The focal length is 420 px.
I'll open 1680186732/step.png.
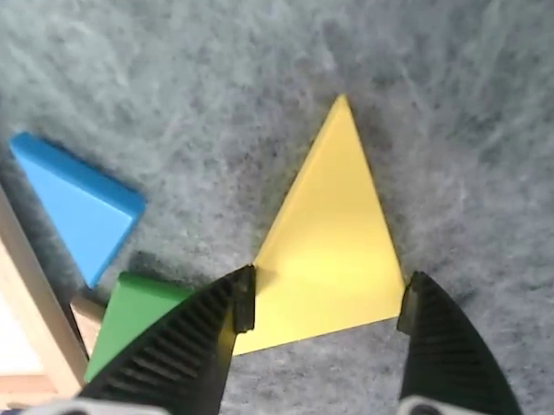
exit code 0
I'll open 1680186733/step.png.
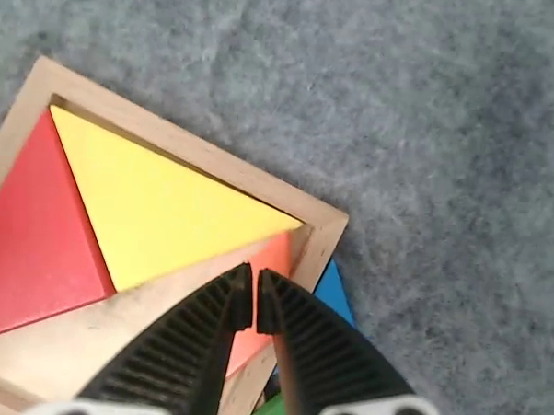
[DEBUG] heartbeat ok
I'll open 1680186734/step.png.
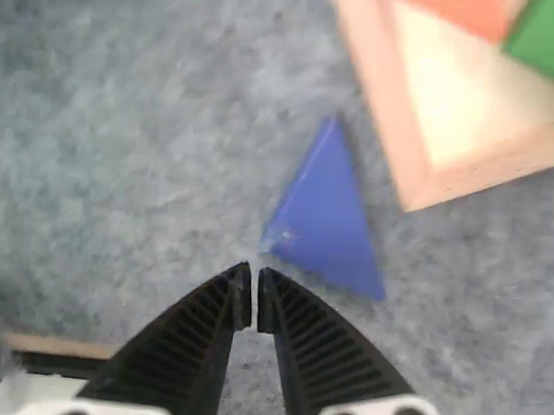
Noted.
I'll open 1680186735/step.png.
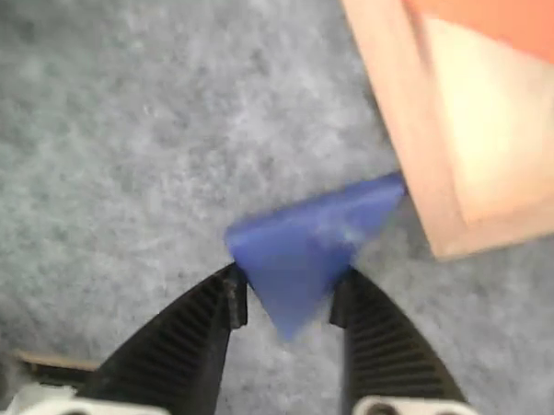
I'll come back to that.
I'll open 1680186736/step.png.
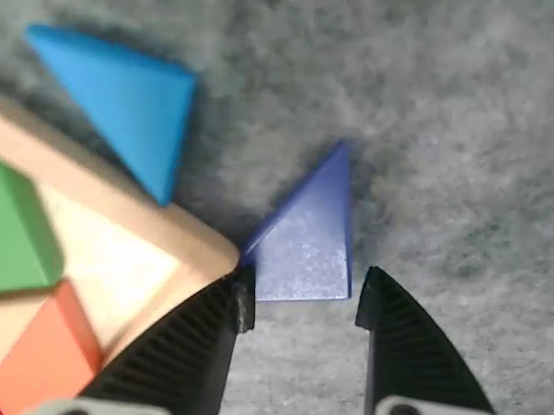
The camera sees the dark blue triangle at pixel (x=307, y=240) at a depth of 12 cm.
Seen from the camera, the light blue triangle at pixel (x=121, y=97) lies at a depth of 9 cm.
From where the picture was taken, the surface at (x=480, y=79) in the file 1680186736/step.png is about 10 cm away.
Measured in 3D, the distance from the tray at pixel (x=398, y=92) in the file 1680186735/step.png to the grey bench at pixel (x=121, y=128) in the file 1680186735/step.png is 7 cm.
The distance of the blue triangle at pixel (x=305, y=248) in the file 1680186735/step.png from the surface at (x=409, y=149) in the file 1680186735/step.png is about 4 cm.
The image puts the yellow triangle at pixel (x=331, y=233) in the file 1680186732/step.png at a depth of 11 cm.
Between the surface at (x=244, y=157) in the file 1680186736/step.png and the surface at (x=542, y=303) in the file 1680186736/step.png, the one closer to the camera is the surface at (x=244, y=157) in the file 1680186736/step.png.
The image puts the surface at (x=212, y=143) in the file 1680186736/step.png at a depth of 10 cm.
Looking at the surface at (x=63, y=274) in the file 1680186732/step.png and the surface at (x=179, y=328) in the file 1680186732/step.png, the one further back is the surface at (x=63, y=274) in the file 1680186732/step.png.
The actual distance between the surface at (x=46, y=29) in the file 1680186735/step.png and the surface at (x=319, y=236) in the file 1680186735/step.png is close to 8 cm.
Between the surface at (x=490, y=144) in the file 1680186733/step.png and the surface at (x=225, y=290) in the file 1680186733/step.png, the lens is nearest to the surface at (x=225, y=290) in the file 1680186733/step.png.
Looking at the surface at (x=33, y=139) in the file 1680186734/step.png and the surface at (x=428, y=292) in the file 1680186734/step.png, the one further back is the surface at (x=428, y=292) in the file 1680186734/step.png.
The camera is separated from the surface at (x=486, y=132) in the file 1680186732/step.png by 10 cm.
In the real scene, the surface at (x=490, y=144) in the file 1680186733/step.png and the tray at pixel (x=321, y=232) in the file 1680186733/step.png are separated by 7 cm, point to point.
